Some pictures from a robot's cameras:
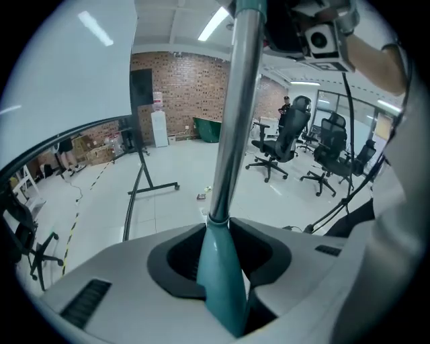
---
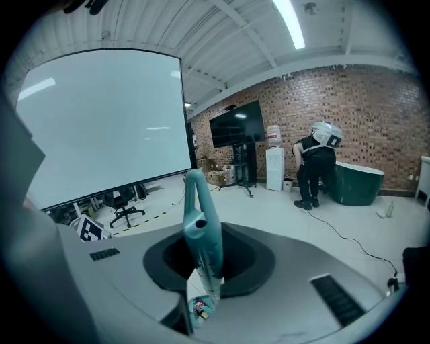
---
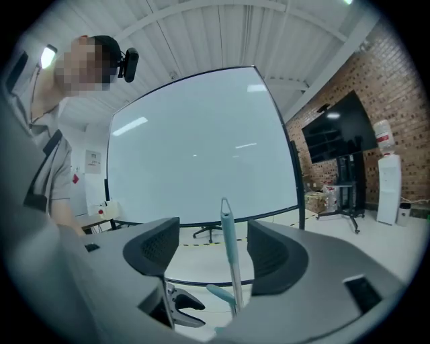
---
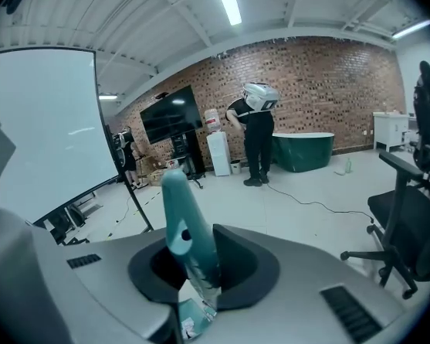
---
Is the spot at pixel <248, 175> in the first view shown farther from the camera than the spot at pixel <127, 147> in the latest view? No.
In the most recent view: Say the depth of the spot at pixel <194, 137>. About 7.8 feet.
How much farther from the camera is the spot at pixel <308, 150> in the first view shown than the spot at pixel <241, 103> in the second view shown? 2.5 feet.
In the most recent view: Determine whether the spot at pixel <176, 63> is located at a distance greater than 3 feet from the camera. Yes.
